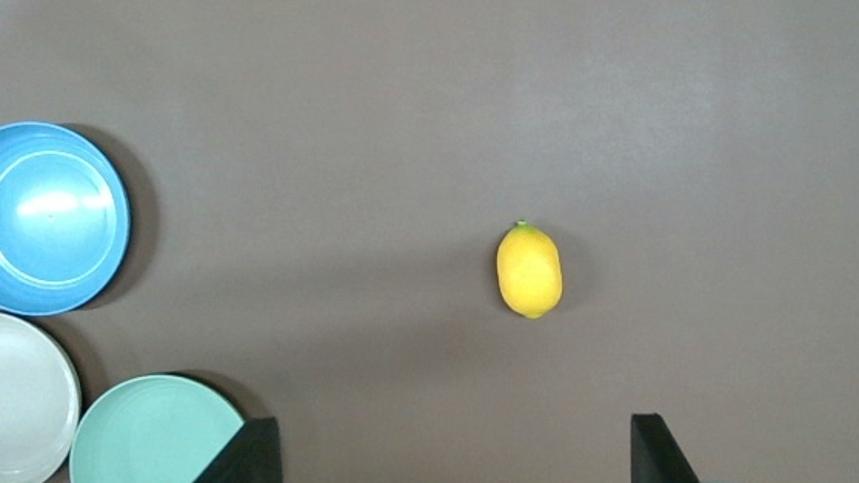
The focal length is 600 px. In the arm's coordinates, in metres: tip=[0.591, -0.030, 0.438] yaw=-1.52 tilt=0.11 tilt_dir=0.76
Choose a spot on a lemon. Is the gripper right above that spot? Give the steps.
Lemon: pixel (528, 262)
Going straight down, the gripper lands at: (511, 257)
Gap right in the picture ≈ 0.017 m
Gap up in the picture ≈ -0.004 m
Picture right, in the arm's axes = (cos(yaw), sin(yaw)) = (cos(-1.52), sin(-1.52)) = (0.051, -0.999)
Picture up, in the arm's axes = (-sin(yaw), cos(yaw)) = (0.999, 0.051)
Move = gap right · picture right + gap up · picture up = 0.017 · (0.051, -0.999) + (-0.004) · (0.999, 0.051) = (-0.003, -0.017) m
New position = tip + move = (0.591, -0.030) + (-0.003, -0.017) = (0.588, -0.047) m
Length of the move = √((-0.003)² + (-0.017)²) = 0.017 m
Lined up (within 0.02 m)? 0.017 < 0.02, so yes
